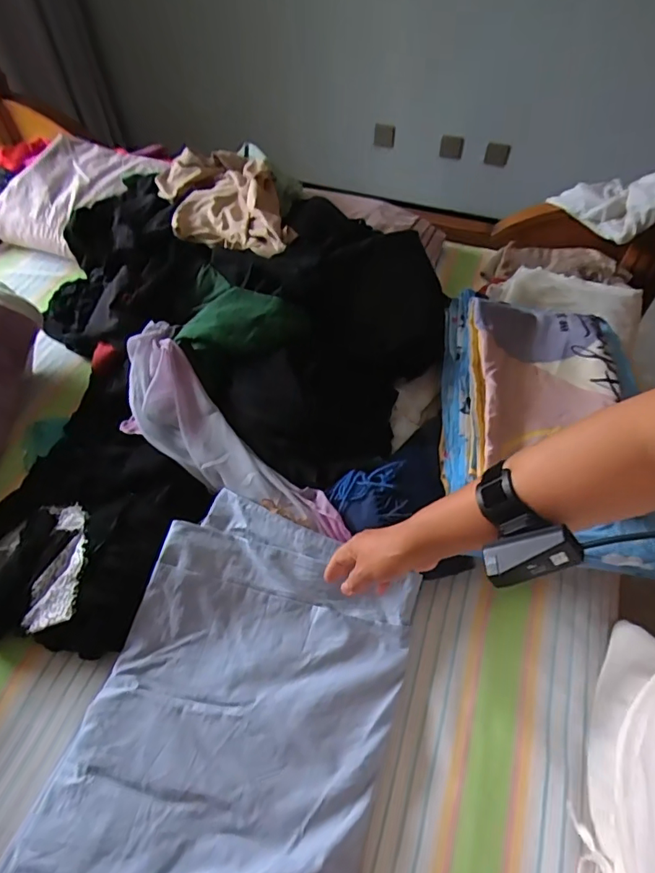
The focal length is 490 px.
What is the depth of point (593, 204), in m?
0.990
